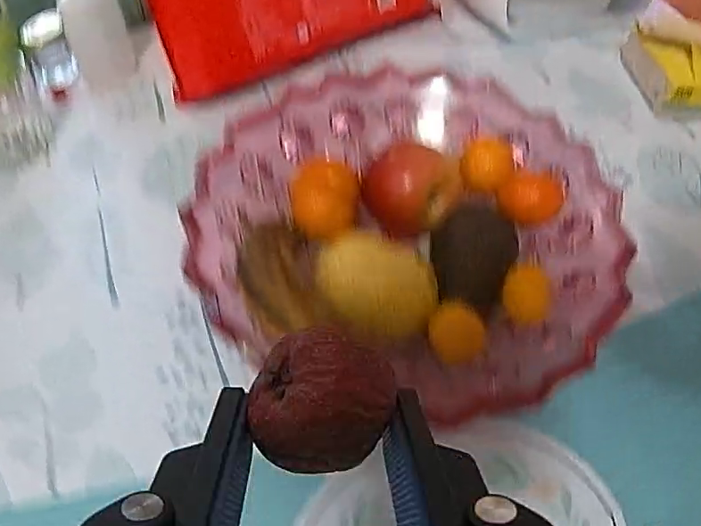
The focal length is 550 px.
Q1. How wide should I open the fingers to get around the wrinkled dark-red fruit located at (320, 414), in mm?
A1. ~28 millimeters

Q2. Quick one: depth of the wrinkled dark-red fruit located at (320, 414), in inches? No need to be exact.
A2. ~4 inches

